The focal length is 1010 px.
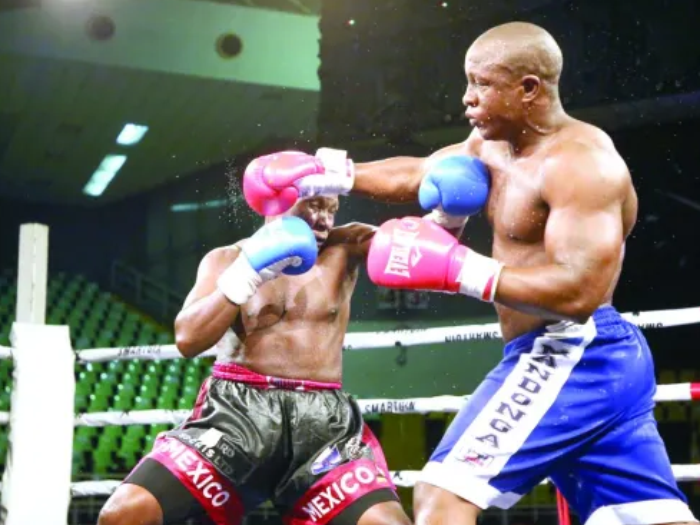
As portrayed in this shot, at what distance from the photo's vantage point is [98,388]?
8.52 meters

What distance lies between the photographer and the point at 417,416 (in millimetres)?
8703

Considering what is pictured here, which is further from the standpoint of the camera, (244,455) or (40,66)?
(40,66)

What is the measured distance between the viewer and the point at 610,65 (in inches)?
311

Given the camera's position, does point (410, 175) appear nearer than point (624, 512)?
No

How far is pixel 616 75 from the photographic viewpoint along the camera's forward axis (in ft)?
25.7

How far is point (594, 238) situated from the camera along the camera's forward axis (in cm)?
169

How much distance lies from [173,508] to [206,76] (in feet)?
27.2

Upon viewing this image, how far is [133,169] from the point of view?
1195cm

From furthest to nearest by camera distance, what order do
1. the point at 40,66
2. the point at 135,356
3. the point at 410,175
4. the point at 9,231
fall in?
1. the point at 9,231
2. the point at 40,66
3. the point at 135,356
4. the point at 410,175

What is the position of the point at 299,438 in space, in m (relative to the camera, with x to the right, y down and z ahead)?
(-0.11, 0.38, 2.19)

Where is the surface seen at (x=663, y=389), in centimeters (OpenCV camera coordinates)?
(77, 31, 251)

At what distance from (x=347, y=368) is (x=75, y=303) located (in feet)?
11.5

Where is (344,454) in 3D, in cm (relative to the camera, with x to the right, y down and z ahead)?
(-1, 41, 218)

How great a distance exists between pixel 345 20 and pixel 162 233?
4772 mm

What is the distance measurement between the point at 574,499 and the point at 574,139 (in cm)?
66

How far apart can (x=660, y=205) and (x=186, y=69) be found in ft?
15.2

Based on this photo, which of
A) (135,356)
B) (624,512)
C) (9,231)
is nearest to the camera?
(624,512)

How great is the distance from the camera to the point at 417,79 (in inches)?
328

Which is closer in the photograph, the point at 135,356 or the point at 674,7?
the point at 135,356

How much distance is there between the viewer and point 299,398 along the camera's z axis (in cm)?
223

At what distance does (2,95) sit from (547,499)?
6551mm

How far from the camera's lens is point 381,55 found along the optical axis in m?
8.48
